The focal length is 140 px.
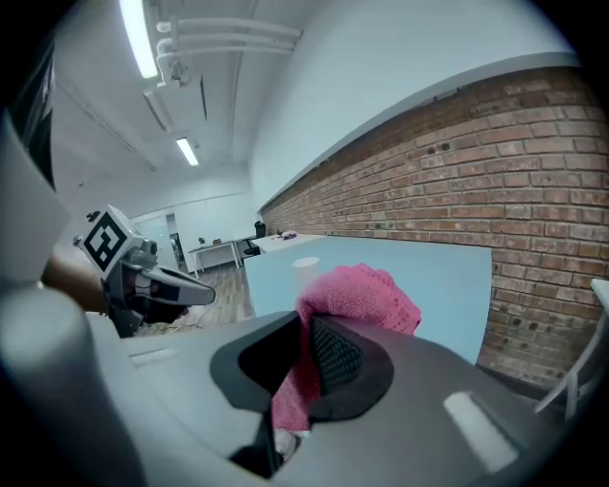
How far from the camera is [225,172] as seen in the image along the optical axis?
374.4 centimetres

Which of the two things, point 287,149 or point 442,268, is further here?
point 287,149

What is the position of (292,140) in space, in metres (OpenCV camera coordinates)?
(-0.153, -1.009, 1.255)

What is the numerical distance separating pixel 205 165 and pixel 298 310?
5.096m

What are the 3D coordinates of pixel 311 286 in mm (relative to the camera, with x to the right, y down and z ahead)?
(3, 33, 102)

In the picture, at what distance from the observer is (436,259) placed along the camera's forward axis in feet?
1.335

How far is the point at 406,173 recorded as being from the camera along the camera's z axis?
0.600 meters

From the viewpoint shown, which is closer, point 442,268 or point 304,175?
point 442,268

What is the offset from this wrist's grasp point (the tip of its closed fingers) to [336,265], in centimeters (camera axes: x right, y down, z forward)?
(12.1, 4.4, 46.5)

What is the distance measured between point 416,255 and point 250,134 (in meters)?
3.666

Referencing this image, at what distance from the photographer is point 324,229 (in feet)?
4.528

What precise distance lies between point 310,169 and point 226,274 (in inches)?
121.84

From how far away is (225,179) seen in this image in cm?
376.4

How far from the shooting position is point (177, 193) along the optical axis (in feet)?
10.541

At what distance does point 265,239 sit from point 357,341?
2162 millimetres

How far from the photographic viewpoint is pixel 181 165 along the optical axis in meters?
3.157

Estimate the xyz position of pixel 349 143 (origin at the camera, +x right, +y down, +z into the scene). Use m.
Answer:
(0.280, -0.665, 0.840)

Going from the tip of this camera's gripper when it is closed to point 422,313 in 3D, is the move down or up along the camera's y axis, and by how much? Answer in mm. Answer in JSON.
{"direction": "down", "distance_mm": 85}

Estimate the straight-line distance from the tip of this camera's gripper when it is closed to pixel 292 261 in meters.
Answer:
0.654

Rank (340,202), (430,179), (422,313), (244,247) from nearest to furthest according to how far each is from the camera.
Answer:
(422,313) < (430,179) < (340,202) < (244,247)

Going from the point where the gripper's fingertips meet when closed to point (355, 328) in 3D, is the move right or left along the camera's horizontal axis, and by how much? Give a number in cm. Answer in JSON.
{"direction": "right", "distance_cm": 3.5}

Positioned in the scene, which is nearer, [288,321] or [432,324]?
[288,321]

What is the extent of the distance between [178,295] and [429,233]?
86.0cm

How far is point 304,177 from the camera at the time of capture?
4.843 feet

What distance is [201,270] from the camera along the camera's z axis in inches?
143.50

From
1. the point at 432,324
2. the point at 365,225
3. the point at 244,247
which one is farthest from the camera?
the point at 244,247

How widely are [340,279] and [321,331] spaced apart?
0.038 meters
